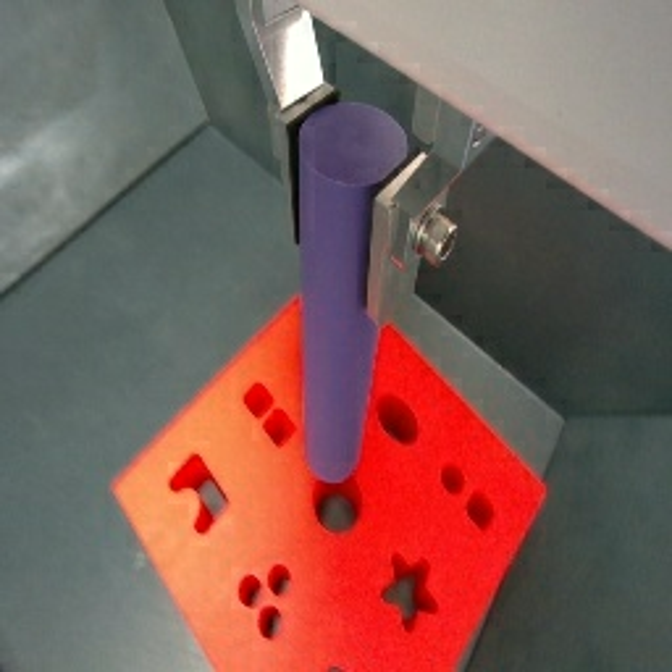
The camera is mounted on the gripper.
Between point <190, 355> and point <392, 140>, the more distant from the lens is point <190, 355>.
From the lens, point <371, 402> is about 331 mm away.
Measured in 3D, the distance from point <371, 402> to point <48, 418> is 292 mm.
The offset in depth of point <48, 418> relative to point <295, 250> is -85 mm.
